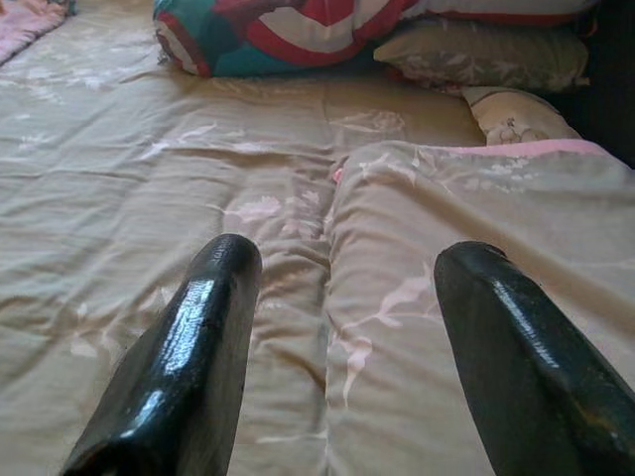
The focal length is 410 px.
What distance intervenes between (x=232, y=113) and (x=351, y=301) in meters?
0.531

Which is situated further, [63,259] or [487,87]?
[487,87]

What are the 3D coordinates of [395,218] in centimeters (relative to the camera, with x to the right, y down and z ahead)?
(7.5, -2.1, 41.1)

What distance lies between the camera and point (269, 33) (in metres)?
0.773

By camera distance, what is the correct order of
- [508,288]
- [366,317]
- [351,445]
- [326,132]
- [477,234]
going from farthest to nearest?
[326,132] > [477,234] > [366,317] > [351,445] > [508,288]

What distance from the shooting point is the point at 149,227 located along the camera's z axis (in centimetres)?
51.7

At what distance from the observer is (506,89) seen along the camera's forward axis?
78.1cm

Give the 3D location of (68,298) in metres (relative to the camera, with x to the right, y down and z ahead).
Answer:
(-0.269, 0.064, 0.423)

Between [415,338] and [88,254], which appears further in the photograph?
[88,254]

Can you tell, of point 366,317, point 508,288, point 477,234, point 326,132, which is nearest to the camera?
point 508,288

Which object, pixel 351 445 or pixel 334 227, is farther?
pixel 334 227

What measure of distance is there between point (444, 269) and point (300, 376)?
1.021 ft

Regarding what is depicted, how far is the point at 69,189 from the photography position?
55.8cm

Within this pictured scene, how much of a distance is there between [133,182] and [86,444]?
59.1 cm

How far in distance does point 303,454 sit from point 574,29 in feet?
3.002

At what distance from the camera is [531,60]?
2.594ft

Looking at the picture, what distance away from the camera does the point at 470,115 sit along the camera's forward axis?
0.789m

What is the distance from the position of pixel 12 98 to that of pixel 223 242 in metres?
0.873

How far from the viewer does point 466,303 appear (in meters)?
0.087

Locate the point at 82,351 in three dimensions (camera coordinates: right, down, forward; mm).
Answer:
(-230, 108, 383)

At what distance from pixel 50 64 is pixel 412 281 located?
91.2cm

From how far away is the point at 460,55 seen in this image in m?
0.776

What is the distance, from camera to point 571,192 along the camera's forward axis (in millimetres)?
426
